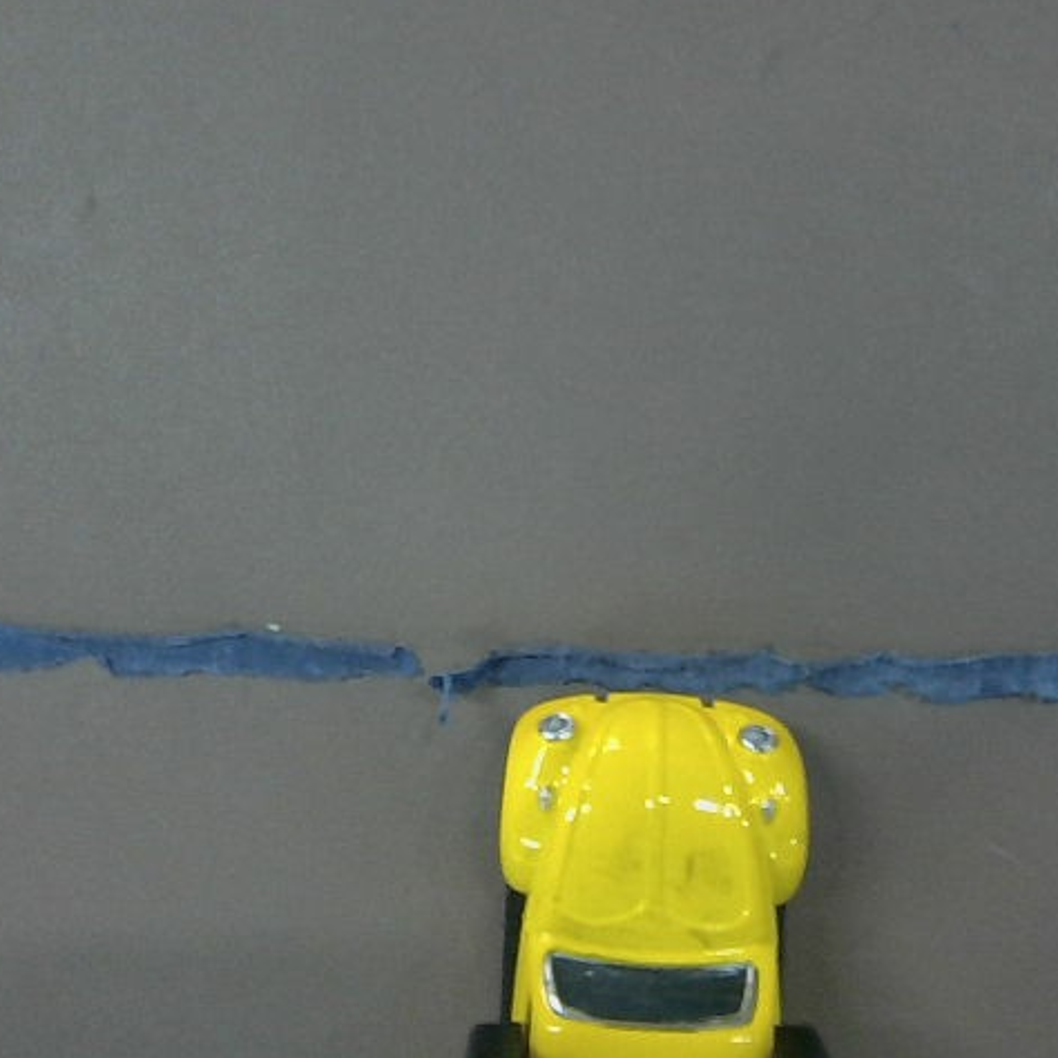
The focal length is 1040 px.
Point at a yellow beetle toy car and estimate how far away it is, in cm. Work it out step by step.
Location: (655, 882)
Endpoints: (503, 876), (804, 876)
Size in the image = 804 - 503 = 301 px
Physical size ≈ 4.4 cm
Distance from the camera = focal length * physical size / size in the image = 1040 * 4.4 / 301 = 15.2 cm
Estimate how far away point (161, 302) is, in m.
0.19
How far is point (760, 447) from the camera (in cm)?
18.1
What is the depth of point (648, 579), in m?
0.18
